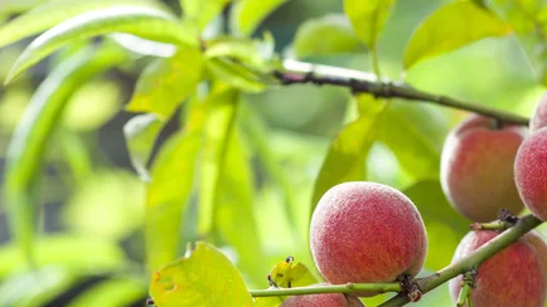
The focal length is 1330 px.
Q: Distance of the green leaf at pixel (101, 27) from the lens? Round it. Say it as you would aloud.
A: Seventy-three centimetres
